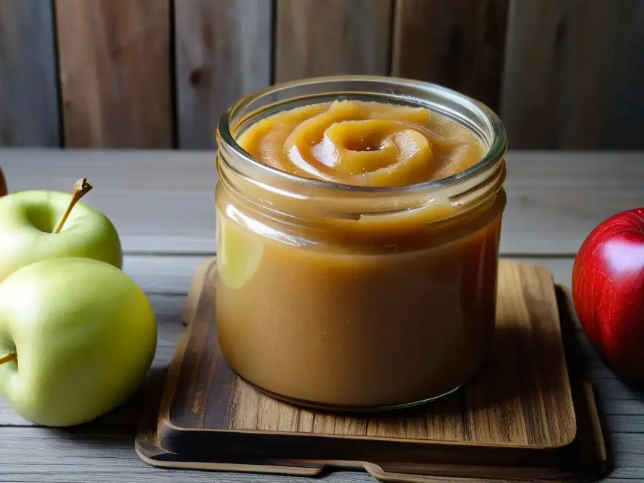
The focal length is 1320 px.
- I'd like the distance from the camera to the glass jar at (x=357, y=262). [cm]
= 45.4
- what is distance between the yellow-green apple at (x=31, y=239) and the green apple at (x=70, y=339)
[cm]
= 6.9
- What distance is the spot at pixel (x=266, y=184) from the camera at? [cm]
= 46.2
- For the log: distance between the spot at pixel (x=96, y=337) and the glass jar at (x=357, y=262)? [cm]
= 9.8
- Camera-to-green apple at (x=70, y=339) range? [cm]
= 46.6
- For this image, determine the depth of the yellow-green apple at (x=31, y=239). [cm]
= 52.2
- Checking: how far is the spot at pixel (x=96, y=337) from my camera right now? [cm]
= 47.1
